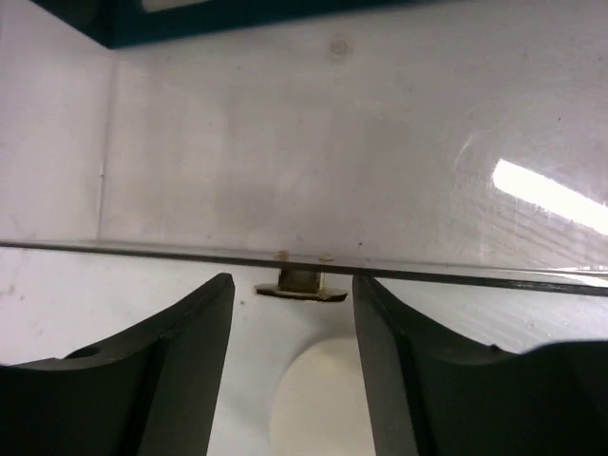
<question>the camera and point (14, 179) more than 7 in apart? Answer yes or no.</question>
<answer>Yes</answer>
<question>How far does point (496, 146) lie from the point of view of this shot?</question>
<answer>6.7 in</answer>
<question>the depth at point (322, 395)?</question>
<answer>7.4 in</answer>
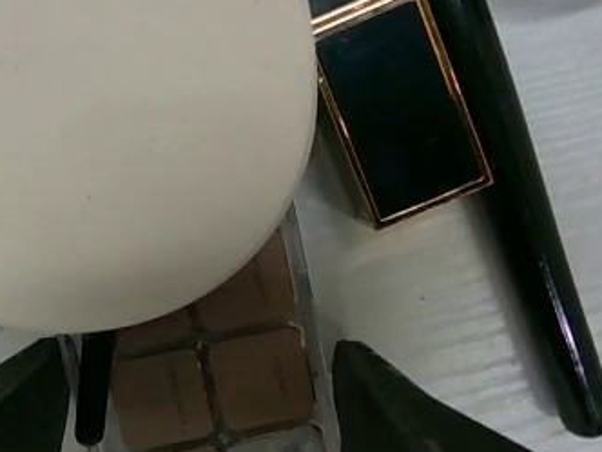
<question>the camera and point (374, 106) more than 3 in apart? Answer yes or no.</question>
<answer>Yes</answer>
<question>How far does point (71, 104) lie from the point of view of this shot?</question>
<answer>4.1 in</answer>
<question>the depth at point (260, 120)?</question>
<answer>4.2 in</answer>
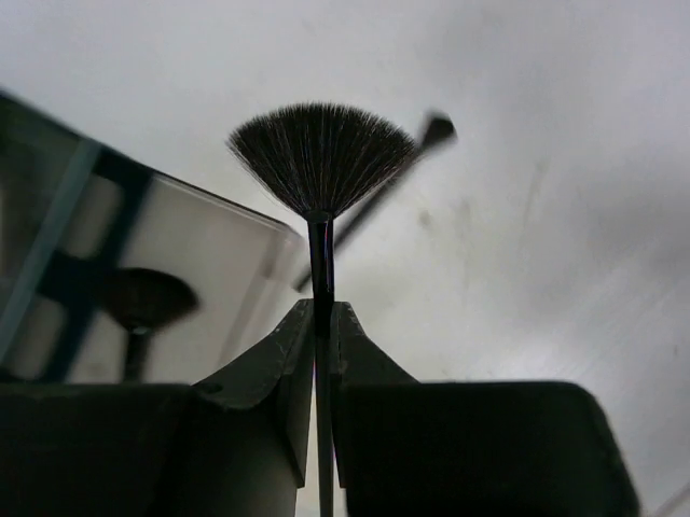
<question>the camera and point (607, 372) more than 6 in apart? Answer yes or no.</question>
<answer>Yes</answer>
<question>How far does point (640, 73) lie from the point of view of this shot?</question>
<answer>13.2 in</answer>
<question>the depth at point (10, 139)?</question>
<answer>14.4 in</answer>
